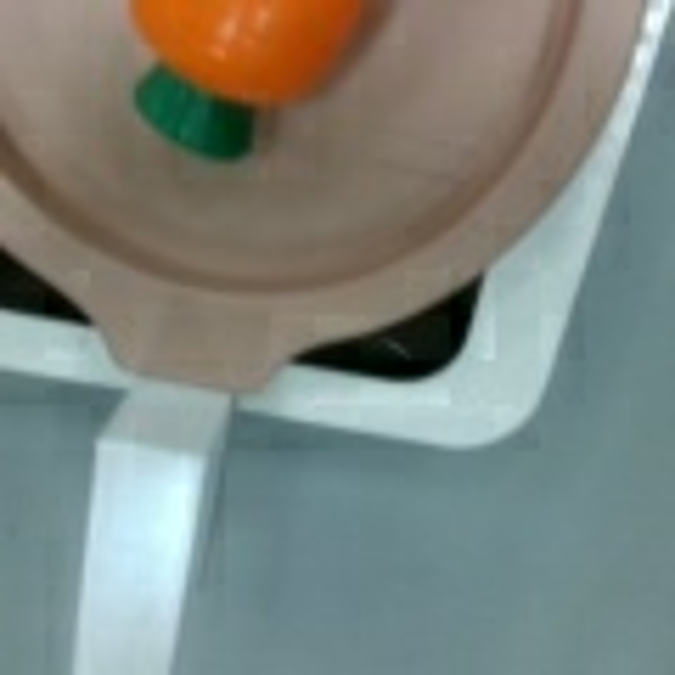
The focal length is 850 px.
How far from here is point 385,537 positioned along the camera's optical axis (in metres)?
0.254

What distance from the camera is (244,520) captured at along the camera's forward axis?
0.256 metres

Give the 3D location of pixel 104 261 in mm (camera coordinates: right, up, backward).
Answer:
(-49, 19, -161)

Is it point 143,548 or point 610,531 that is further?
point 610,531

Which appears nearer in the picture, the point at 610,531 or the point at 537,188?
the point at 537,188

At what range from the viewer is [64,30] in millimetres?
154

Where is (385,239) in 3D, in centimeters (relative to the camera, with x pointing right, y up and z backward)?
(0.4, 2.4, -16.3)

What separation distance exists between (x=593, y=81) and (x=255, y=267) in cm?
7.0

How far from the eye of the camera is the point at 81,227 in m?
0.162

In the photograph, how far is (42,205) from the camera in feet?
0.521

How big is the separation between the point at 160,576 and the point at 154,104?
88mm

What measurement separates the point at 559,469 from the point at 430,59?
128 mm

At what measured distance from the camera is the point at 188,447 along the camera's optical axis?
0.156 metres

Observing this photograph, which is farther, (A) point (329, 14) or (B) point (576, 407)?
(B) point (576, 407)

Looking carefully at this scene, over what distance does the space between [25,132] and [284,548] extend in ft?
0.475

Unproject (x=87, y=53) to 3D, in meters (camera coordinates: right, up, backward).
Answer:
(-0.050, 0.056, -0.156)

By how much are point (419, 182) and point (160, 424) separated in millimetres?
67

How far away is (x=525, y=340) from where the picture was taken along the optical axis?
0.186m

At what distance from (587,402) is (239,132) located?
12.5 centimetres

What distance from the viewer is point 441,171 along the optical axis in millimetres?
160

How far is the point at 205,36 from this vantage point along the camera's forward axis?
4.94 inches
